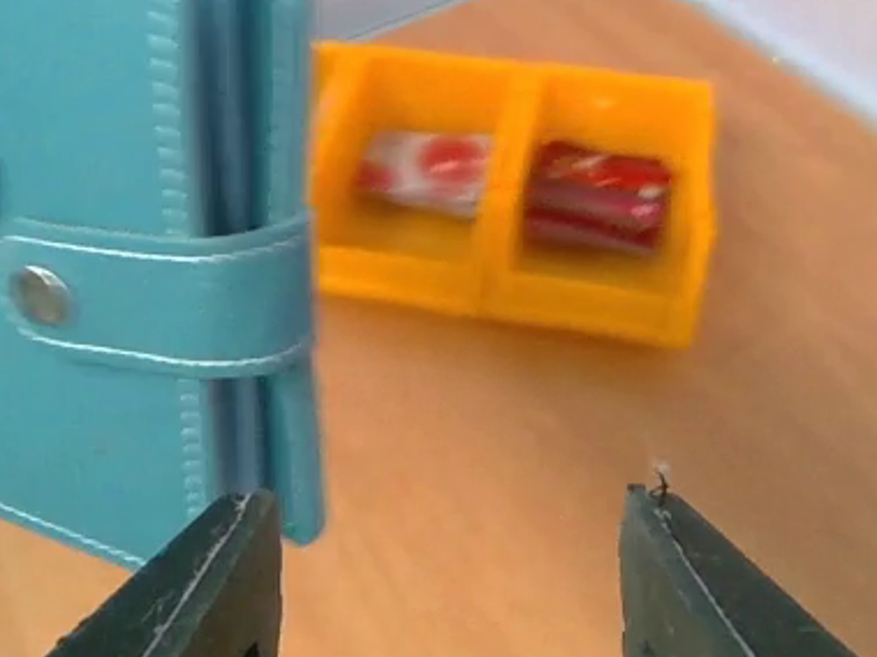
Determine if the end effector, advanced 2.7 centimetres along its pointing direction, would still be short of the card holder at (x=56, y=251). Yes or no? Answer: Yes
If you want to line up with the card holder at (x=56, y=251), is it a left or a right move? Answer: left
